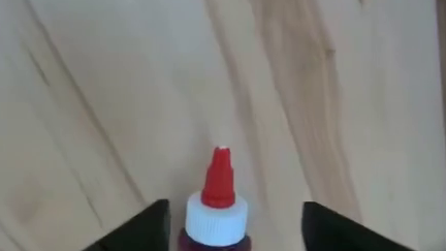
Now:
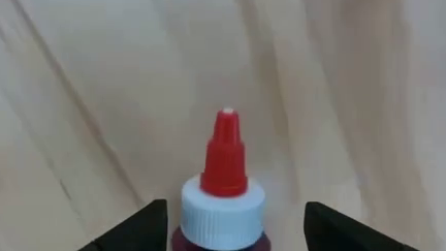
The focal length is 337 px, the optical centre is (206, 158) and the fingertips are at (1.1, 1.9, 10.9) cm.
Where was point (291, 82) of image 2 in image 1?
[263, 121]
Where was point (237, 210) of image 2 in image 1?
[229, 216]
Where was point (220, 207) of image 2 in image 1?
[216, 215]
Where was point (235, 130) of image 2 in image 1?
[227, 160]
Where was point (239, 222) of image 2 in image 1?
[230, 225]
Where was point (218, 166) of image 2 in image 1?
[215, 186]
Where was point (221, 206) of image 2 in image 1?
[217, 214]
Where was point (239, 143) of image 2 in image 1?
[229, 169]
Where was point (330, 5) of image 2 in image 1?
[289, 69]
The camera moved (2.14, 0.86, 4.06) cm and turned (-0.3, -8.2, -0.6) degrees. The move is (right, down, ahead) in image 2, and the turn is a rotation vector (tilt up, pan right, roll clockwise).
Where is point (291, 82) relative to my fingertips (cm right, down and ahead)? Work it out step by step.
Match in image 1: (263, 121)
Lens distortion: small
Corrected for the turn = (263, 121) rotated by (0.3, 8.2, 0.6) degrees = (315, 119)
Shift in y = 119 - 82 = 37 px
Pixels from centre = 119 - 158 = -39 px
Depth = (focal length · move down - pixels from centre · move ahead) / shift = (337 · 0.86 - (-39) · 4.06) / 37 = (289.82 - (-158.34)) / 37 = 448.16 / 37 = 12.1 cm
Right of the camera = (x - centre x) · depth / focal length = (291 - 206) · 12.1 / 337 = 3.1 cm
Down from the camera = (y - centre y) · depth / focal length = (82 - 158) · 12.1 / 337 = -2.7 cm
Offset = (right, down, depth) - fingertips = (3.1, -2.7, 12.1) - (1.1, 1.9, 10.9) = (2.0, -4.6, 1.2) cm
Between the fingers? no
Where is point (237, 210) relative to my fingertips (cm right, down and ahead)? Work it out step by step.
Match in image 1: (229, 216)
Lens distortion: small
Corrected for the turn = (229, 216) rotated by (0.3, 8.2, 0.6) degrees = (278, 216)
Shift in x = 278 - 237 = 41 px
Pixels from centre = 278 - 206 = 72 px
Depth = (focal length · move right - pixels from centre · move ahead) / shift = (337 · 2.14 - 72 · 4.06) / 41 = (721.18 - 292.32) / 41 = 428.86 / 41 = 10.5 cm
Right of the camera = (x - centre x) · depth / focal length = (237 - 206) · 10.5 / 337 = 1.0 cm
Down from the camera = (y - centre y) · depth / focal length = (210 - 158) · 10.5 / 337 = 1.6 cm
Offset = (right, down, depth) - fingertips = (1.0, 1.6, 10.5) - (1.1, 1.9, 10.9) = (-0.1, -0.3, -0.4) cm
Between the fingers? yes
